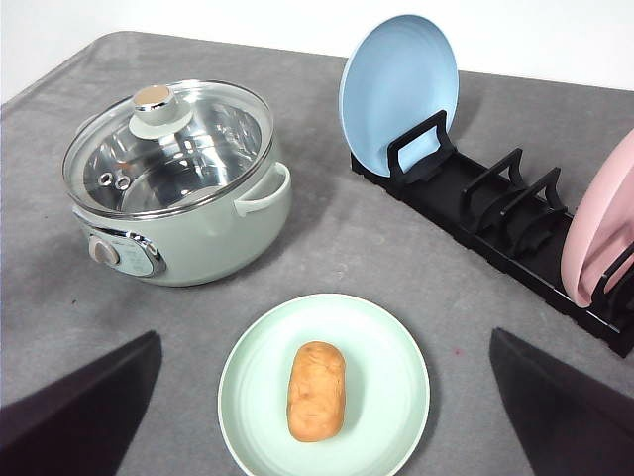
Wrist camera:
point (x=386, y=52) range from camera: 57 cm
point (x=429, y=77) range from camera: 61 cm
point (x=450, y=122)/point (x=57, y=31) closer to camera: Point (x=450, y=122)
larger camera distance point (x=383, y=283) or point (x=322, y=372): Point (x=383, y=283)
depth of point (x=579, y=272): 38 cm
direct distance point (x=429, y=77)–point (x=386, y=52): 8 cm
